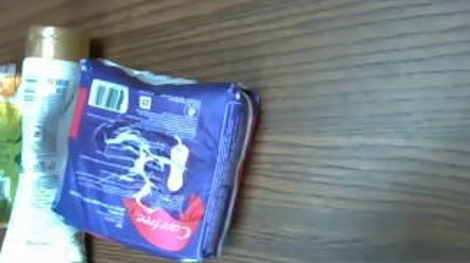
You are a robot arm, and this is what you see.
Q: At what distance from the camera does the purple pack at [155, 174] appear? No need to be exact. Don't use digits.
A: thirty-two centimetres
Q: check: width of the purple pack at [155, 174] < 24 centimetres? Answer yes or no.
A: yes
